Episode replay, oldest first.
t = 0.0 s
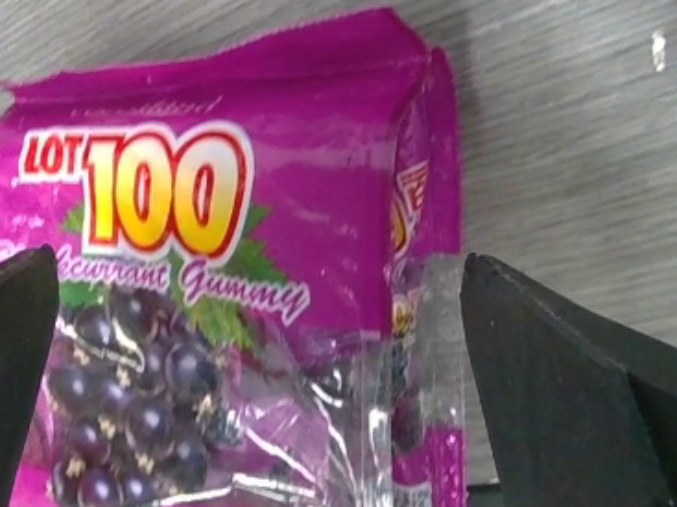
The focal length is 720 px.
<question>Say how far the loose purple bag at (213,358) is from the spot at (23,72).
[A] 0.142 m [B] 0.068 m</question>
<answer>A</answer>
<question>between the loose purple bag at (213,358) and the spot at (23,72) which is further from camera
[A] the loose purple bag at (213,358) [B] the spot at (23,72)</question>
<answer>B</answer>
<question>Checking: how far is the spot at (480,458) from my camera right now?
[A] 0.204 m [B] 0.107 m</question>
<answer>A</answer>
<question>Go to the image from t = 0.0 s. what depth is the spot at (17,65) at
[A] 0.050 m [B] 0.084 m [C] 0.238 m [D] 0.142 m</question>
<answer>C</answer>
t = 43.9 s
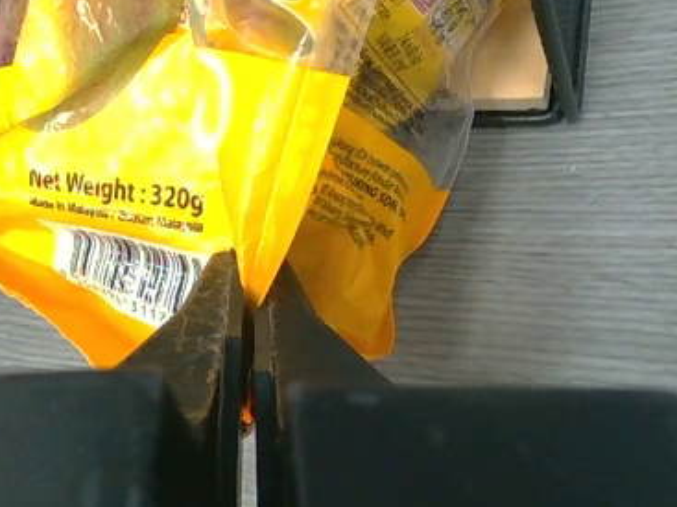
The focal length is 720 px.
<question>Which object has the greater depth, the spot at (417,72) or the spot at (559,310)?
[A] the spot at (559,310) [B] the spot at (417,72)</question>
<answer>A</answer>
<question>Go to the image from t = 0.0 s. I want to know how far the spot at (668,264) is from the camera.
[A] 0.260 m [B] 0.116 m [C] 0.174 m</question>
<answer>C</answer>
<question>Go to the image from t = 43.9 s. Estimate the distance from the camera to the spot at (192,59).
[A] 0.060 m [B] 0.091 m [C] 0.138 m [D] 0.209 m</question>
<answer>C</answer>
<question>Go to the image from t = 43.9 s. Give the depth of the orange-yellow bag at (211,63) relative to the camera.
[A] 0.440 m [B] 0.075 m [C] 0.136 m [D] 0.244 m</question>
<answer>C</answer>
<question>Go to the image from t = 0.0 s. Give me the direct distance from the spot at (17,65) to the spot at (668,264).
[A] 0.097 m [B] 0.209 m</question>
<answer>B</answer>
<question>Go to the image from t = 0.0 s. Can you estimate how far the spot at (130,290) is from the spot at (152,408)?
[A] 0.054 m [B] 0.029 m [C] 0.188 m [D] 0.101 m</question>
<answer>B</answer>
